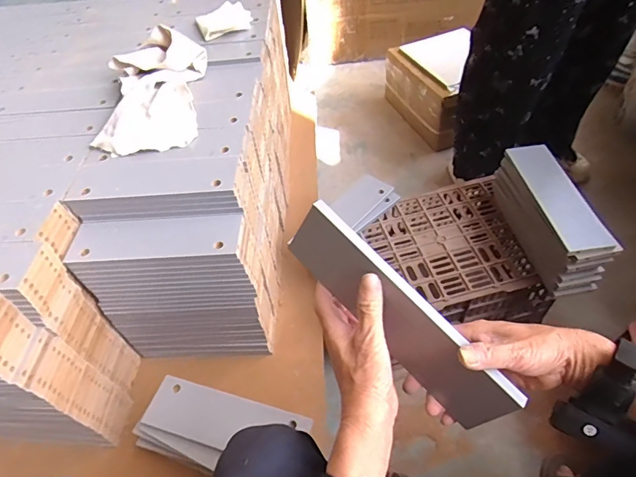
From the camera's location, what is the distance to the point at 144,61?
0.807 m

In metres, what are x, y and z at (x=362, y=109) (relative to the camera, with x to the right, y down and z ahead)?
(0.154, -0.448, 1.473)

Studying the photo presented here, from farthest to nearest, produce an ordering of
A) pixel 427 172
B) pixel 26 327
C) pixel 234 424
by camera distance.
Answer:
1. pixel 427 172
2. pixel 234 424
3. pixel 26 327

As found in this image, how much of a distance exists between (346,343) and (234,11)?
0.877 metres

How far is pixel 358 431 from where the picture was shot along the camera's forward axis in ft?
1.218

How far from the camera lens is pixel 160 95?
77.3 centimetres

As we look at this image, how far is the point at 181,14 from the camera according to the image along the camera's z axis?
1.014 metres

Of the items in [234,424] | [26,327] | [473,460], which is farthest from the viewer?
[473,460]

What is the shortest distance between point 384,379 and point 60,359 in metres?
0.507

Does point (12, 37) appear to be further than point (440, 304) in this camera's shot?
Yes

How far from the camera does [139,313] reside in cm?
74.3

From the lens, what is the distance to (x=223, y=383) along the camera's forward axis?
2.724 feet

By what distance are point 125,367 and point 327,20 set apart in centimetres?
132.1

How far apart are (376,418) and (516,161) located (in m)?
0.630

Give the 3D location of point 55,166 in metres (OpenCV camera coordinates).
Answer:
(-0.437, -0.119, 0.704)

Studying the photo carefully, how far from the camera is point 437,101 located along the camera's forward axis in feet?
4.016

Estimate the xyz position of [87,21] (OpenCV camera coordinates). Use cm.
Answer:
(-56.4, -53.2, 103.9)

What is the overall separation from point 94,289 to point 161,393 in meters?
0.206

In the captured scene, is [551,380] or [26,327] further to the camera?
[26,327]

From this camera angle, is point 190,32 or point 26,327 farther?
point 190,32

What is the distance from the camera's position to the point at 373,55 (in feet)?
5.229

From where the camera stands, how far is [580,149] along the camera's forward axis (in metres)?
1.368

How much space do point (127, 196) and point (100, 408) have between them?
363mm
